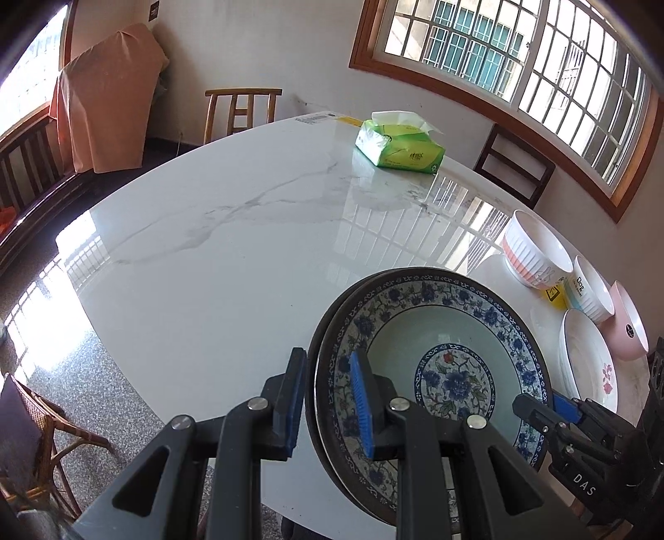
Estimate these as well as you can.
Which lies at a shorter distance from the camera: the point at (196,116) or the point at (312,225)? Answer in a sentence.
When the point at (196,116) and the point at (312,225) are compared by distance to the camera, the closer is the point at (312,225).
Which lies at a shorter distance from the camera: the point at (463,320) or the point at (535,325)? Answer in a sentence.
When the point at (463,320) and the point at (535,325) are compared by distance to the camera, the closer is the point at (463,320).
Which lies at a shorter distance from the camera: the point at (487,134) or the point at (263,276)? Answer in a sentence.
When the point at (487,134) and the point at (263,276) are compared by distance to the camera, the closer is the point at (263,276).
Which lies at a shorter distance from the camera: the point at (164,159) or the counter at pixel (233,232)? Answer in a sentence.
When the point at (164,159) and the counter at pixel (233,232) are compared by distance to the camera, the closer is the counter at pixel (233,232).
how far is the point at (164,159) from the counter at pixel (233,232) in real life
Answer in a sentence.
The real-world distance between the counter at pixel (233,232) and the point at (164,159) is approximately 75.4 inches.
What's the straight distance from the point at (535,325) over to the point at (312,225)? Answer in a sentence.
The real-world distance between the point at (535,325) and the point at (312,225) is approximately 11.0 inches.
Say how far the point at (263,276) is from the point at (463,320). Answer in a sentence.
As the crow flies, the point at (263,276) to the point at (463,320) is 6.5 inches.
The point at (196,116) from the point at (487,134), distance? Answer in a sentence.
As the crow flies, the point at (196,116) to the point at (487,134) is 69.6 inches.
